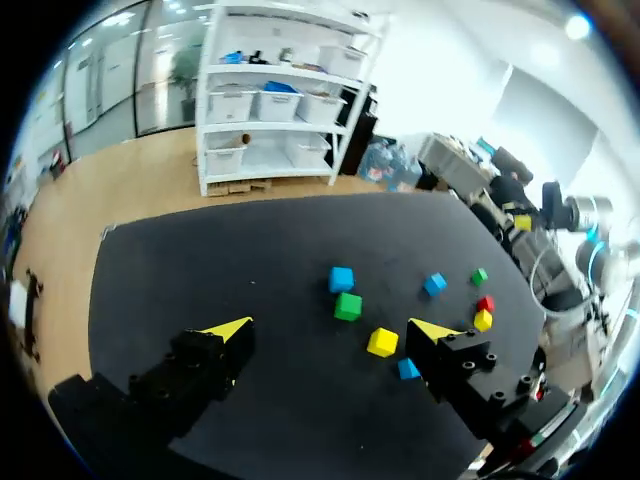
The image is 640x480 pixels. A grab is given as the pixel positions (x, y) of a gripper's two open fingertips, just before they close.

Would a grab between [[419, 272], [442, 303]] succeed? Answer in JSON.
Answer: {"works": true}

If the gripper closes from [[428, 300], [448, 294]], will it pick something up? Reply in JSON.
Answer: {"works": false, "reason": "slips"}

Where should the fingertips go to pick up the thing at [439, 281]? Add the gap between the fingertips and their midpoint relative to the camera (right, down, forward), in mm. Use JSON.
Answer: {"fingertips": [[420, 274], [444, 295]], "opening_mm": 71, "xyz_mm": [212, 83, 390]}

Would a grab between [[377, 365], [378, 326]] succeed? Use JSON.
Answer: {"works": true}

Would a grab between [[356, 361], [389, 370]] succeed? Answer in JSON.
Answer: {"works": false, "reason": "misses"}

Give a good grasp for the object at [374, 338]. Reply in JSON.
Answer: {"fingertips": [[355, 347], [401, 342]]}

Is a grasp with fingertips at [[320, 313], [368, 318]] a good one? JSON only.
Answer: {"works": true}

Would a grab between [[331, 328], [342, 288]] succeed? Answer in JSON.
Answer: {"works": false, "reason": "blocked"}

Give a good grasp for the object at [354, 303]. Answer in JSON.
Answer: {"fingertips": [[328, 306], [361, 312]]}

